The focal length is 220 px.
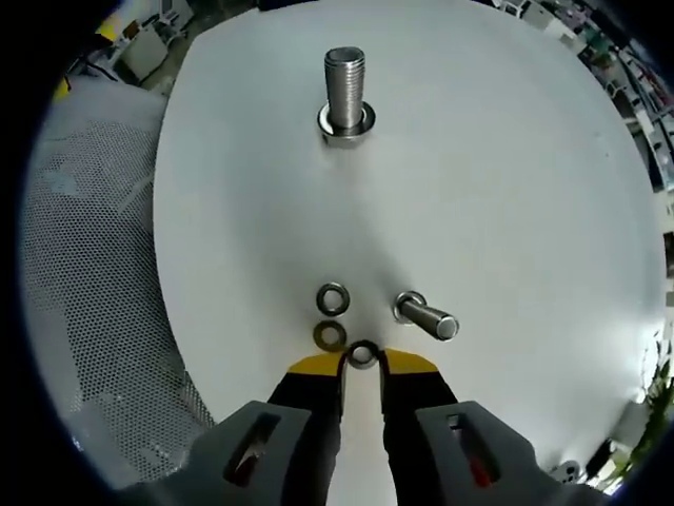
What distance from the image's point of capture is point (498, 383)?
0.404ft

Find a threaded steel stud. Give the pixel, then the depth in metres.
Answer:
[344,79], 0.084 metres

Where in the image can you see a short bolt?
[427, 315]

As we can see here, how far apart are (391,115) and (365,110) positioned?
0.03 metres

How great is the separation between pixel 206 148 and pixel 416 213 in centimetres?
17.3

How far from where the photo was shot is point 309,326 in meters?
0.13

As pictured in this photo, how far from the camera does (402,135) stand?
0.465 ft

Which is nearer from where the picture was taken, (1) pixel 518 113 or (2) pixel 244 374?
(2) pixel 244 374

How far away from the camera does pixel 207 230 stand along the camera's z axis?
13.3cm

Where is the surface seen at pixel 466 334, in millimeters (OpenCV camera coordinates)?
(75, 53, 127)

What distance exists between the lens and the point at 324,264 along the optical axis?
0.13 meters

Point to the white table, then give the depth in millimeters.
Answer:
[506, 190], 139 millimeters

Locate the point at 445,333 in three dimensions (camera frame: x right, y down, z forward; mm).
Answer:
(31, 26, 66)

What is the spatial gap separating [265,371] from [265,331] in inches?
1.12

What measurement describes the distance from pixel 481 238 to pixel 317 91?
0.17 metres

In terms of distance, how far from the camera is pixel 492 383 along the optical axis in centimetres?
12.3

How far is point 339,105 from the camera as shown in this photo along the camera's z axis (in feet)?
0.34

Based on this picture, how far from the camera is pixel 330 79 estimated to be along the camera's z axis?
0.282 ft
